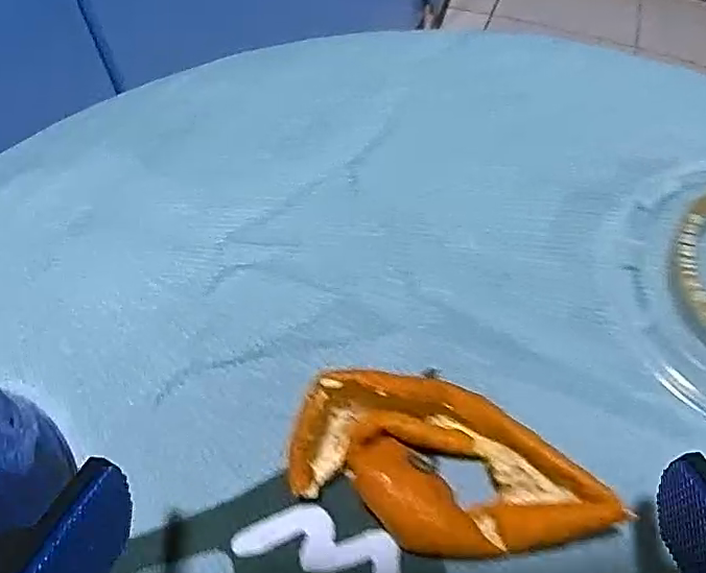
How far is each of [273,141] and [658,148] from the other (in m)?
0.12

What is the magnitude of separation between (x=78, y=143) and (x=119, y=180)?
0.03m

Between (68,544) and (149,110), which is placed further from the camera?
(149,110)

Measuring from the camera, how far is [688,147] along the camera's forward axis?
18.1 centimetres

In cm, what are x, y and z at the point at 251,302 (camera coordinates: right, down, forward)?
(-2.7, 0.4, 16.8)

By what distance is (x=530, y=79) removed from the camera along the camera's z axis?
20.5 cm

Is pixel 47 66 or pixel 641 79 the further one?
pixel 47 66

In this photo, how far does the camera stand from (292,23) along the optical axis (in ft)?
2.18

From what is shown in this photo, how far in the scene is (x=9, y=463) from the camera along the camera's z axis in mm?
119

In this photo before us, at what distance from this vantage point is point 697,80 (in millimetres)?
199

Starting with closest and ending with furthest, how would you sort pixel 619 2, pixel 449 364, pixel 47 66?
pixel 449 364, pixel 47 66, pixel 619 2

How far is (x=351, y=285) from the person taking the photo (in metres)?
0.17

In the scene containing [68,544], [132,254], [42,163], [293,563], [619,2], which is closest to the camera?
[68,544]

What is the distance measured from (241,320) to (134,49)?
35.6 cm

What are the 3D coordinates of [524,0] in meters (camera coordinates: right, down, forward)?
(0.350, -0.598, 1.215)

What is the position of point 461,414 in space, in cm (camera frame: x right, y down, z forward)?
(2.3, 2.7, 13.3)

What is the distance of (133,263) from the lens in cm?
18.0

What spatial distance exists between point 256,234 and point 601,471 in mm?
110

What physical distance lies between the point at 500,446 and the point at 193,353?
0.08m

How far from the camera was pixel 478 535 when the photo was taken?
0.12 metres

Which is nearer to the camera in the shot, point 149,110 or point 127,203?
point 127,203

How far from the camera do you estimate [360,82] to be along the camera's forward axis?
0.697 feet

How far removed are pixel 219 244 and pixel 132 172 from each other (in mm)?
49
